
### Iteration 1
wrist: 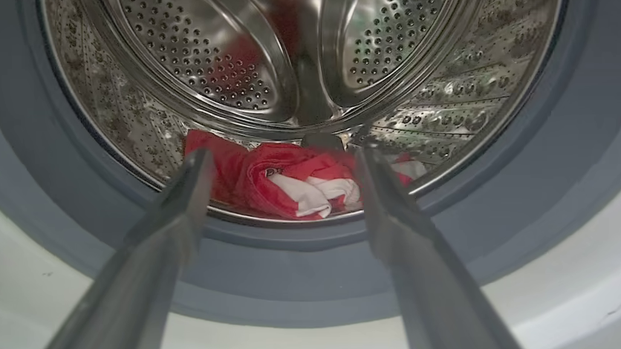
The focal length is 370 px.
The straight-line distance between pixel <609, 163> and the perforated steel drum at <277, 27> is 0.46 meters.
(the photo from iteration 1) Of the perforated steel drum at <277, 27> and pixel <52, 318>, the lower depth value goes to pixel <52, 318>.

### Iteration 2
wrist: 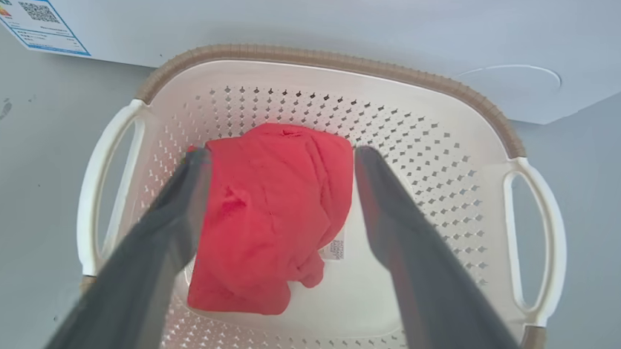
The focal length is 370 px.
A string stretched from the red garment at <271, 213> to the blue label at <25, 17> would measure 0.30 meters.

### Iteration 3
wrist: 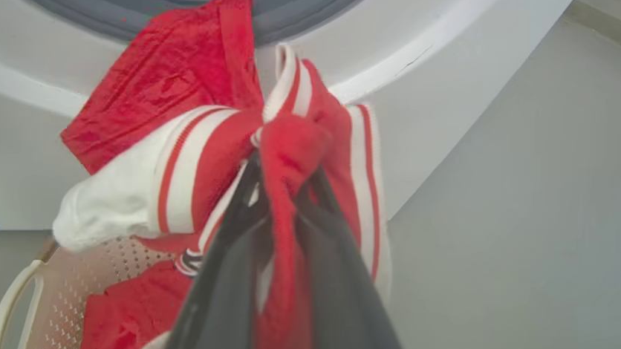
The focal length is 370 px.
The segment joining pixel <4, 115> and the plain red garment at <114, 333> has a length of 0.23 meters.
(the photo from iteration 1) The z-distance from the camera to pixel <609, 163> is 0.19 meters.

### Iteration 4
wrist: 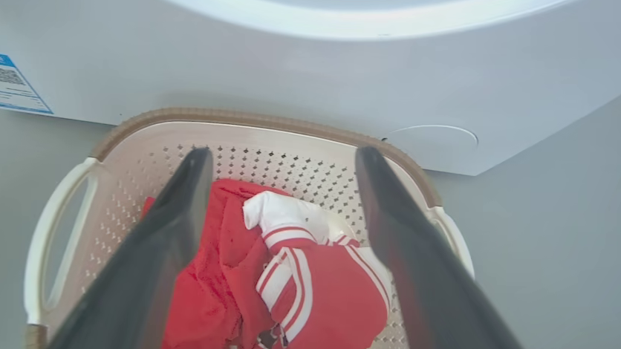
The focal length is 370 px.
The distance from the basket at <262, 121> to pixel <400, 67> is 0.13 meters.
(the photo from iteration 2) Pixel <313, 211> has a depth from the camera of 0.32 meters.
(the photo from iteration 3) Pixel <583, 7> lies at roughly 1.25 meters from the camera.
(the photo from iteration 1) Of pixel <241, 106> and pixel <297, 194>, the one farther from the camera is pixel <241, 106>.
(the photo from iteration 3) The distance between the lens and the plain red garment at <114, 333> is 0.37 meters.
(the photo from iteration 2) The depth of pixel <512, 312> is 0.26 meters.
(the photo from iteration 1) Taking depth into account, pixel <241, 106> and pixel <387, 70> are 0.25 meters apart.
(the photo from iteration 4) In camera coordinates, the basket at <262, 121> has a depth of 0.33 meters.
